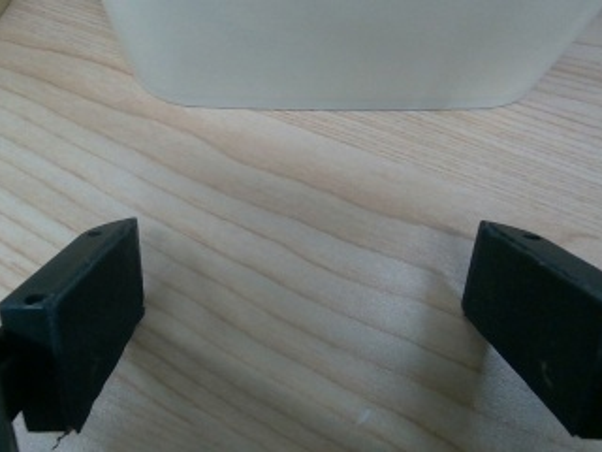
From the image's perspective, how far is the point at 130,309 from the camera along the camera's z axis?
8.1 cm

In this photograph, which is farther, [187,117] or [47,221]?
[187,117]

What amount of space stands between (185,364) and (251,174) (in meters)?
0.056

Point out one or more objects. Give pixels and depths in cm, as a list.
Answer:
- cream square tub [354, 49]: 11.3 cm

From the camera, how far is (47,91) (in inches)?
5.13

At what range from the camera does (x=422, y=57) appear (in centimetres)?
11.7

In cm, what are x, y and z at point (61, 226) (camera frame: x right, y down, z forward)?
(-6.7, 0.0, 10.8)

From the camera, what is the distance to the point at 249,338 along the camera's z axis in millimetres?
98

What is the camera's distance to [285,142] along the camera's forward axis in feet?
0.417

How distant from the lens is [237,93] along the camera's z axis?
0.410 feet

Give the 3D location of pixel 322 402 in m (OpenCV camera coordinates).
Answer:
(0.005, 0.040, 0.093)

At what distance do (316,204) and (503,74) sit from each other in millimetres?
67

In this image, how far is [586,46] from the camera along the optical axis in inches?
6.16

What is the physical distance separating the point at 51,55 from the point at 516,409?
0.177 m

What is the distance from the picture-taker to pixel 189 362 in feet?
0.310

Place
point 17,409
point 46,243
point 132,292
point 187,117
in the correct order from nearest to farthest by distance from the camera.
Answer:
1. point 17,409
2. point 132,292
3. point 46,243
4. point 187,117

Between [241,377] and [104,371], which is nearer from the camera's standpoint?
[104,371]

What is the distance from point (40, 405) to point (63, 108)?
0.338ft
